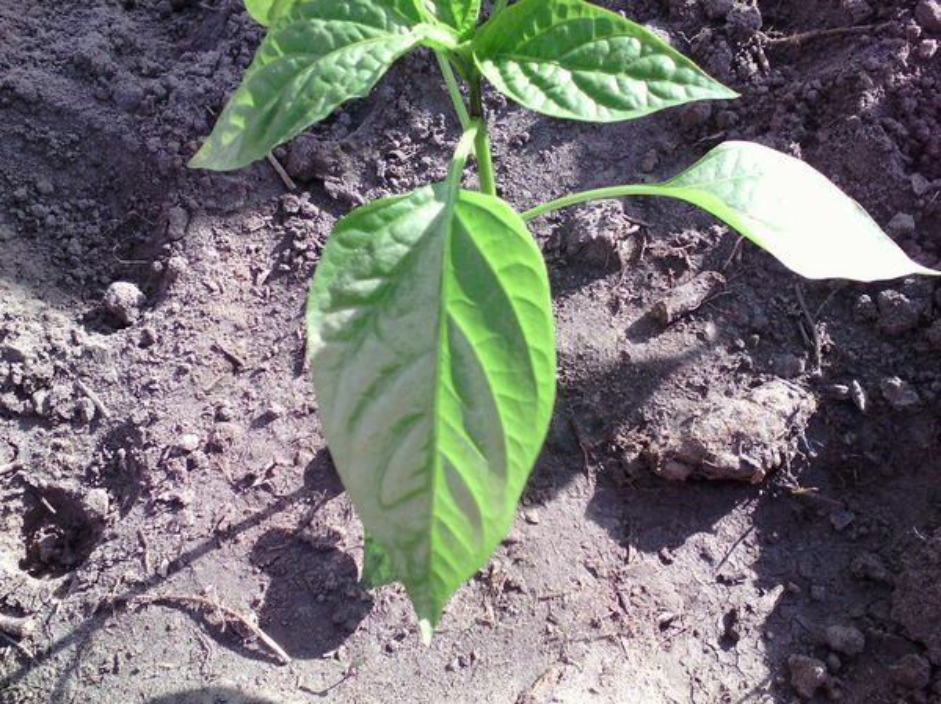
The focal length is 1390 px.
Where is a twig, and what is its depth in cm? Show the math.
Pixel: (218, 609)
Opposite edges: (121, 599), (289, 656)
Apparent size = √((289 - 121)² + (656 - 599)²) = 177 px
Actual size ≈ 4.8 cm
Depth = focal length · actual size / apparent size = 1390 · 4.8 / 177 = 37.7 cm
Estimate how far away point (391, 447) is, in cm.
28.8
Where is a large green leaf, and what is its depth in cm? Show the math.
Pixel: (433, 377)
Opposite edges: (430, 188), (433, 624)
Apparent size = √((433 - 430)² + (624 - 188)²) = 436 px
Actual size ≈ 9.1 cm
Depth = focal length · actual size / apparent size = 1390 · 9.1 / 436 = 29.0 cm
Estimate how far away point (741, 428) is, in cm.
39.3
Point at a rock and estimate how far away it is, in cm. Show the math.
Pixel: (733, 433)
Opposite edges: (651, 461), (816, 406)
Apparent size = √((816 - 651)² + (461 - 406)²) = 174 px
Actual size ≈ 4.9 cm
Depth = focal length · actual size / apparent size = 1390 · 4.9 / 174 = 39.1 cm
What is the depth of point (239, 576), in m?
0.38
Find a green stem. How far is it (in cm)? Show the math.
Pixel: (596, 196)
Opposite edges: (523, 214), (662, 185)
Apparent size = √((662 - 523)² + (214 - 185)²) = 142 px
Actual size ≈ 3.5 cm
Depth = focal length · actual size / apparent size = 1390 · 3.5 / 142 = 34.3 cm
